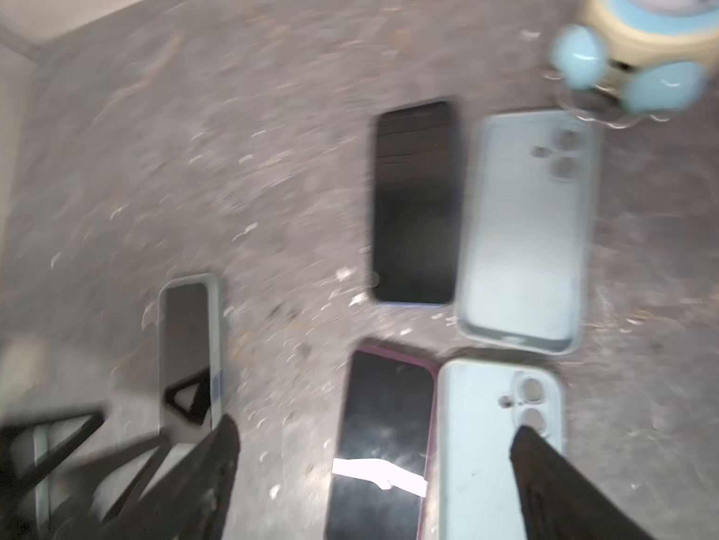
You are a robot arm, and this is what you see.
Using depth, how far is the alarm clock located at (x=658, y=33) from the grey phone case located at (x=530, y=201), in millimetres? 98 millimetres
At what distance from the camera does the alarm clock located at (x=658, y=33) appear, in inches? 6.3 inches
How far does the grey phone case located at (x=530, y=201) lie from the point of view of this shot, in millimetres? 220 millimetres
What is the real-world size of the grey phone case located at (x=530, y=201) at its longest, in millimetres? 157 millimetres
